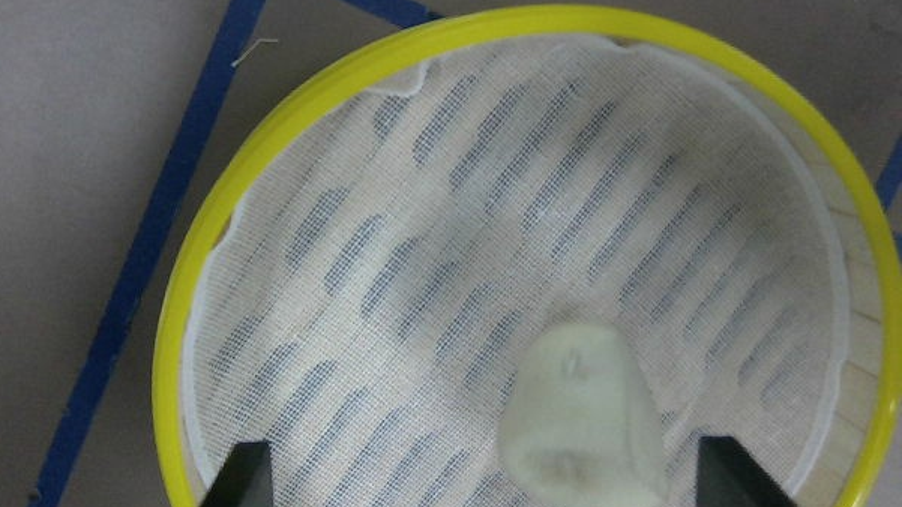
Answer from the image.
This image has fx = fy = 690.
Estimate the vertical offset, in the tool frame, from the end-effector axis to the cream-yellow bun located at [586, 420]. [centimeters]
down by 2.6
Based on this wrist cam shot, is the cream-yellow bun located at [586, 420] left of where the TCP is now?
no
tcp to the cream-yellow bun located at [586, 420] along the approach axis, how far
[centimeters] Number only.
7.9
